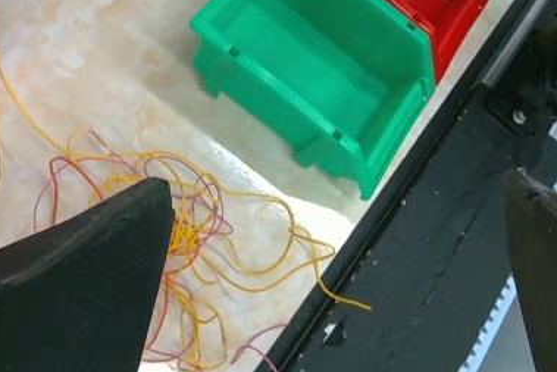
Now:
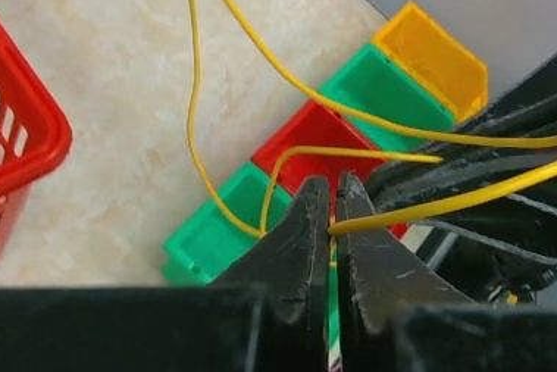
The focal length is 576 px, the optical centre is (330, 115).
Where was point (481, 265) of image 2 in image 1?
out of view
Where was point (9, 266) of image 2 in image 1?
[5, 66]
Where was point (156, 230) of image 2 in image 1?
[178, 20]
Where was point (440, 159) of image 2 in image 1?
moved
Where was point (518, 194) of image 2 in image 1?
out of view
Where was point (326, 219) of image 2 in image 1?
on the gripper
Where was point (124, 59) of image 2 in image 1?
out of view
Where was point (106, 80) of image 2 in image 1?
out of view
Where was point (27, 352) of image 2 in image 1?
on the gripper
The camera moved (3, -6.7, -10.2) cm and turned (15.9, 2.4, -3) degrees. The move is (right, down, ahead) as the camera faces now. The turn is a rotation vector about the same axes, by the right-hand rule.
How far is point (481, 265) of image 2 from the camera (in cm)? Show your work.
Same point in image 1: out of view, so can't triangulate
Depth by eye ≈ 63.9 cm
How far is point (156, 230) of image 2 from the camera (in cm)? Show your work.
Same point in image 1: (178, 20)
Lens distortion: small
Without the rotation = (178, 20) rotated by (-15.9, -2.4, 3) degrees = (154, 172)
Parallax in y = 172 - 230 = -58 px
Pixels from centre = 172 - 115 = 57 px
Depth = (focal length · move down - pixels from centre · move ahead) / parallax = (576 · (-6.7) - 57 · (-10.2)) / (-58) = (-3859.2 - (-581.4)) / (-58) = -3277.8 / (-58) = 56.5 cm
